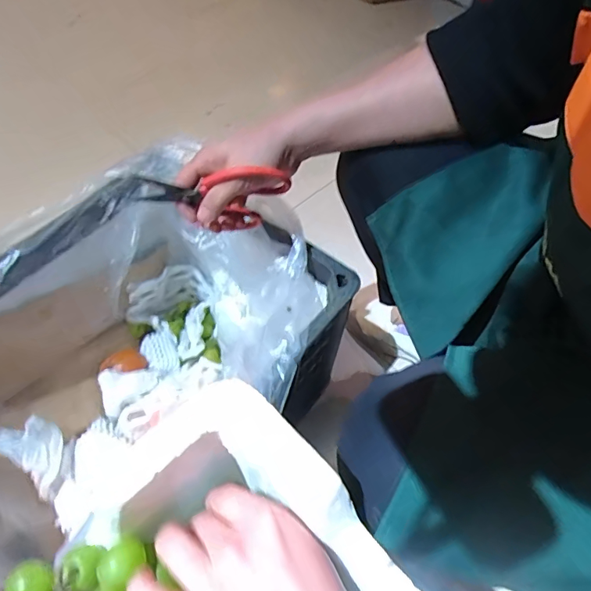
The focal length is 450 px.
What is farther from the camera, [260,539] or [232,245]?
[232,245]

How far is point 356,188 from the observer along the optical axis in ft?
1.474

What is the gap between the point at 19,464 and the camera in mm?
534

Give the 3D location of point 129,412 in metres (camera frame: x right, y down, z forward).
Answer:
(-0.214, 0.150, 0.582)

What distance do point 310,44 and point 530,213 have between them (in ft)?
4.685

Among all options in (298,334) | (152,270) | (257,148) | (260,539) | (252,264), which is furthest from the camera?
(152,270)

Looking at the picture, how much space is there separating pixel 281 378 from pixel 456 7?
1380mm

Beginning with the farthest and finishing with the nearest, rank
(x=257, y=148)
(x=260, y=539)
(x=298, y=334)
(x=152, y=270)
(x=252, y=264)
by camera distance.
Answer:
(x=152, y=270), (x=252, y=264), (x=298, y=334), (x=257, y=148), (x=260, y=539)

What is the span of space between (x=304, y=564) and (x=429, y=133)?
14.29 inches

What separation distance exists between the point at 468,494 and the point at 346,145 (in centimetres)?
30.9

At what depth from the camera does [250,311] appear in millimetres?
597

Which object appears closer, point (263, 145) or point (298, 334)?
point (263, 145)

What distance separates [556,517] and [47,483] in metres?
0.516

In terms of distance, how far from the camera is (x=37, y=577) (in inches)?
9.99

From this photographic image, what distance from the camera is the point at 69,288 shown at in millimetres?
568

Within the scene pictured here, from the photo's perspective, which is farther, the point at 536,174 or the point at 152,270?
the point at 152,270

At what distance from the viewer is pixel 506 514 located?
0.258 m

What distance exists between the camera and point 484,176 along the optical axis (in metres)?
0.424

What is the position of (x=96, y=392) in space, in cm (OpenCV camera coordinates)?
(-29.7, 14.5, 67.4)

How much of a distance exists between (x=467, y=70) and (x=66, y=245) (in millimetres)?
459

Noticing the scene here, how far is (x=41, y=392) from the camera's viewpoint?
60.4cm

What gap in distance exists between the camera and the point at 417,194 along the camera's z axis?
0.433 metres

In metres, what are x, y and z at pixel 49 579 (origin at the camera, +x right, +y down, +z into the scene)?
(-0.139, 0.160, 0.255)
